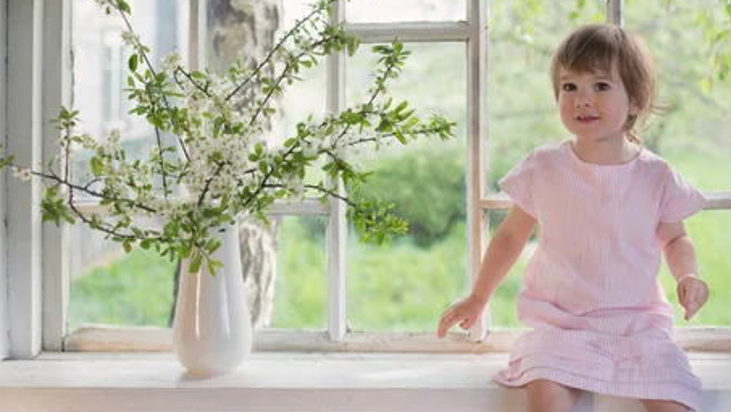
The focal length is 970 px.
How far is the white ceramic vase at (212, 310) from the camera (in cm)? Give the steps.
Edge pixels: (221, 234), (240, 365)
Actual size ≈ 23.1 cm
Apparent size = √((240 - 221)² + (365 - 234)²) = 132 px
Depth = focal length · actual size / apparent size = 970 · 23.1 / 132 = 169.8 cm
